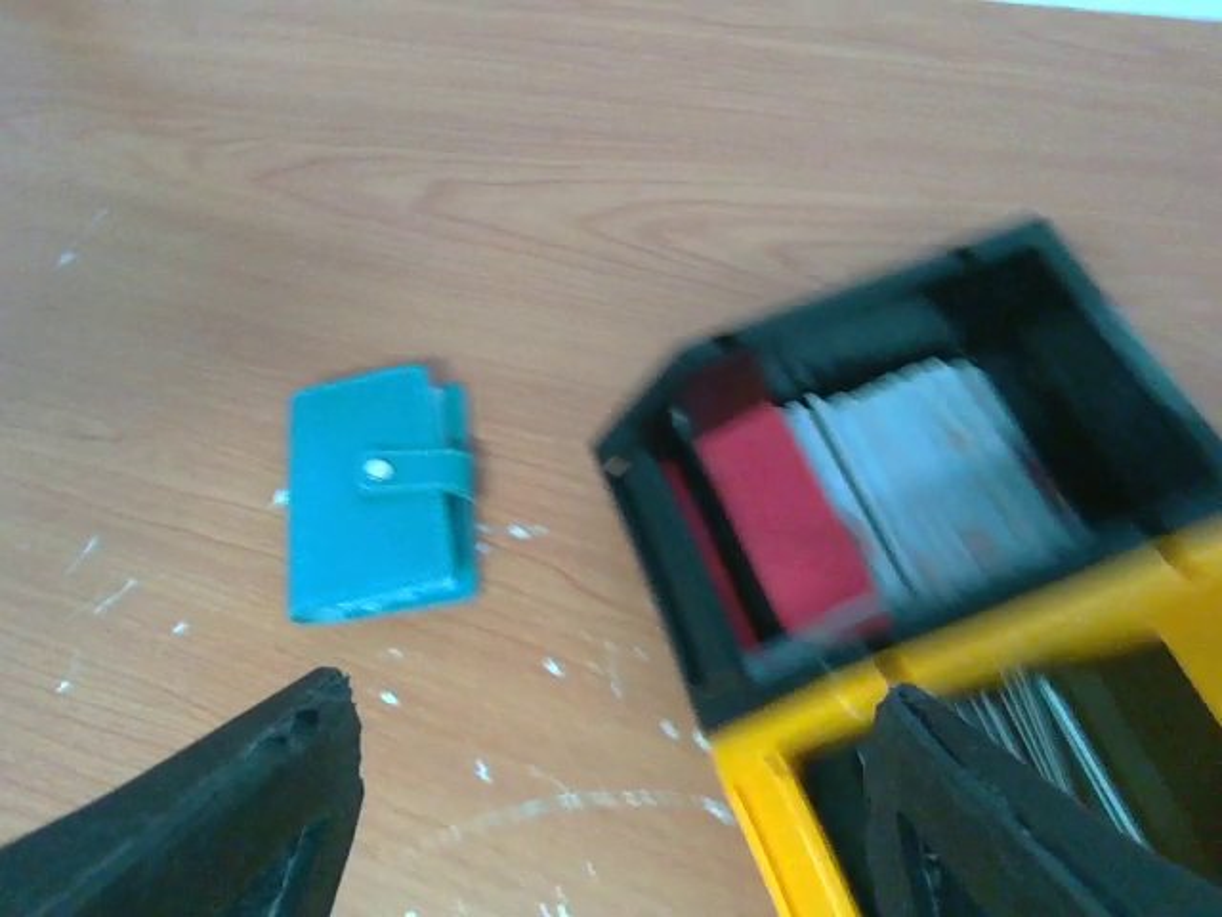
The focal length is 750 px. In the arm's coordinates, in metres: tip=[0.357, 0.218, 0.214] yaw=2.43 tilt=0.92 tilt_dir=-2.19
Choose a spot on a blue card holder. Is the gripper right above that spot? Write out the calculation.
Blue card holder: at (379, 440)
Going straight down, the gripper lands at: (687, 768)
Gap right in the picture ≈ -0.127 m
Gap up in the picture ≈ 0.131 m
Picture right, in the arm's axes = (cos(yaw), sin(yaw)) = (cos(2.43), sin(2.43)) = (-0.757, 0.653)
Picture up, in the arm's axes = (-sin(yaw), cos(yaw)) = (-0.653, -0.757)
Move = gap right × picture right + gap up × picture up = -0.127 × (-0.757, 0.653) + 0.131 × (-0.653, -0.757) = (0.011, -0.182) m
New position = tip + move = (0.357, 0.218) + (0.011, -0.182) = (0.368, 0.036) m
Length of the move = √(0.011² + (-0.182)²) = 0.182 m
Lined up (within 0.02 m)? 0.182 ≥ 0.02, so no
